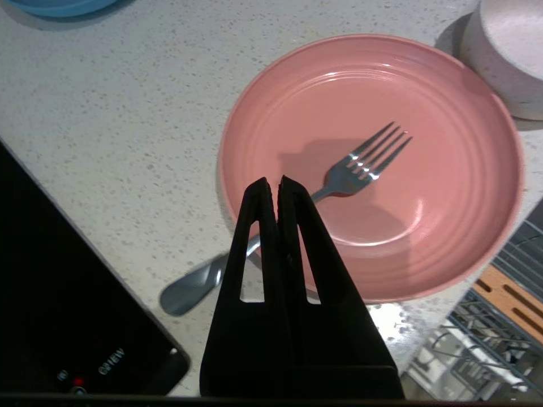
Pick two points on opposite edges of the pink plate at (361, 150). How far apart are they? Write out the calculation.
Physical size ≈ 20.2 cm
Endpoints: (249, 84), (506, 236)
Size in pixels = √((506 - 249)² + (236 - 84)²) = 299 px
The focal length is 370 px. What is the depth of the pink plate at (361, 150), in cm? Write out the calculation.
Depth = focal length · physical size / size in pixels = 370 · 20.2 / 299 = 25.0 cm
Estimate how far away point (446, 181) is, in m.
0.257
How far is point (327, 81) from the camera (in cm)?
29.3
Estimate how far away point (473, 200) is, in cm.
24.7
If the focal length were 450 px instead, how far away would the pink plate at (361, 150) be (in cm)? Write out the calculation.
Depth = focal length · physical size / size in pixels = 450 · 20.2 / 299 = 30.4 cm
